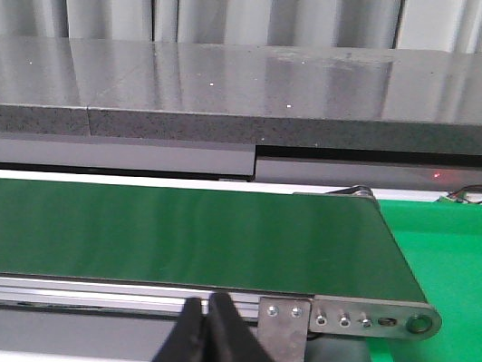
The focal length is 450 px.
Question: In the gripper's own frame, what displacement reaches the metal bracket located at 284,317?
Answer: right 0.049 m, down 0.103 m, forward 0.157 m

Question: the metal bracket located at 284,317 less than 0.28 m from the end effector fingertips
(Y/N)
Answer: Y

